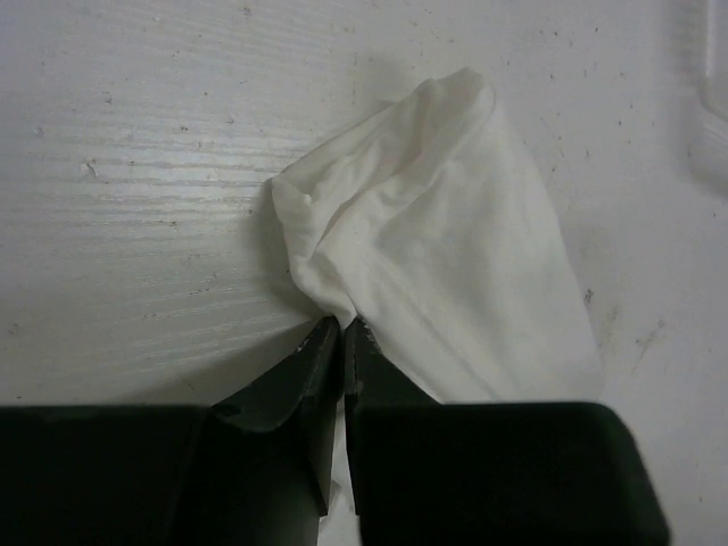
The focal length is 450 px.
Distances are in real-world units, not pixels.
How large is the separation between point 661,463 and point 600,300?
149 mm

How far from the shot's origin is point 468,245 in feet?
0.53

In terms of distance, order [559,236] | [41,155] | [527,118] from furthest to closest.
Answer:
[527,118] → [559,236] → [41,155]

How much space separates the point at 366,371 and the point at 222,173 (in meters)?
0.08

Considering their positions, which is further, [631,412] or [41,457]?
[631,412]

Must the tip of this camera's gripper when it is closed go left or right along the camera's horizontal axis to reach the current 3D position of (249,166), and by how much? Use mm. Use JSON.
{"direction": "left", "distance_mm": 28}

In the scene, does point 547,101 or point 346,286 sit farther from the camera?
point 547,101

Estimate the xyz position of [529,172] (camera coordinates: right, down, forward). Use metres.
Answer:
(0.069, -0.042, 0.175)

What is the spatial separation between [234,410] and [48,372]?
2.57 inches

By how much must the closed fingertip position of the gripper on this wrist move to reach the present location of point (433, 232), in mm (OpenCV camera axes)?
(32, -33, 7)

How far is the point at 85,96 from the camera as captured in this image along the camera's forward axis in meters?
0.11

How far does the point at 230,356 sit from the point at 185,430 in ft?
0.34

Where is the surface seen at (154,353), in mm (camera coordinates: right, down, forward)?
(-56, 20, 122)

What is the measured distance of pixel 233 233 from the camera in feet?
0.44

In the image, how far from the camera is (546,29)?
221 mm

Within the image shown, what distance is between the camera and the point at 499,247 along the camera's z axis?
0.16 m

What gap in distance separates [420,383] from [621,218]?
19.1 centimetres

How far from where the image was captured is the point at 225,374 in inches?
5.25

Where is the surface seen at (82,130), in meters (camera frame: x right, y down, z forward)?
(-0.069, -0.038, 0.111)

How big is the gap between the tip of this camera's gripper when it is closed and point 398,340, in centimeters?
2.0

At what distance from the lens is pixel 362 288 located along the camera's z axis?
147 mm

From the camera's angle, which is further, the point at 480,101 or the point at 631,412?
the point at 631,412

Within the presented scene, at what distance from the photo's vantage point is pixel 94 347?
0.11 meters

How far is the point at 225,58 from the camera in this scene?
13.1 cm

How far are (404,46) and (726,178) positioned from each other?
1.161ft

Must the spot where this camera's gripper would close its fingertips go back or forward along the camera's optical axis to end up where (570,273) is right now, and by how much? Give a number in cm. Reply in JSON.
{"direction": "forward", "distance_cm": 4.5}

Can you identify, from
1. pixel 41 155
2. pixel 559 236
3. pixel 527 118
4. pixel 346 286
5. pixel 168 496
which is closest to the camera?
pixel 168 496
